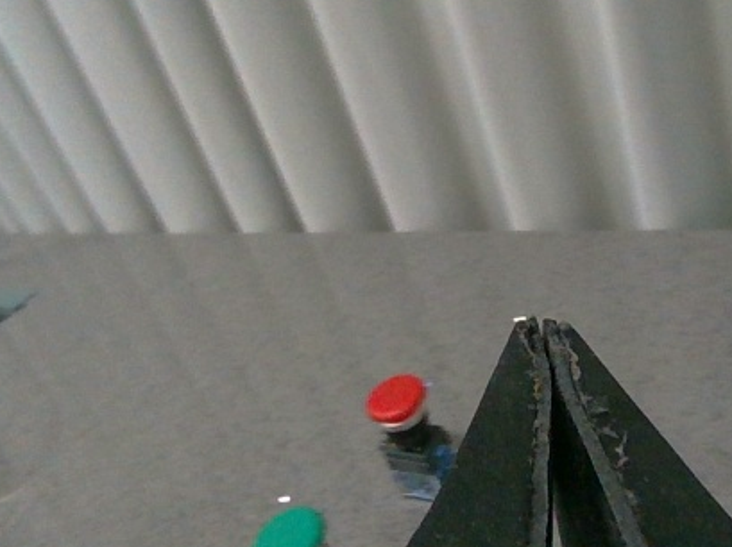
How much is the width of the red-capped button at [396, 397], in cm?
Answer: roughly 3.5 cm
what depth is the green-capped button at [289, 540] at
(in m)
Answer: Close to 0.332 m.
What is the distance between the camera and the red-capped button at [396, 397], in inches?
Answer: Maybe 16.3 in.
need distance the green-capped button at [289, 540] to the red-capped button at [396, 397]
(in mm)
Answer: Best guess: 103 mm.
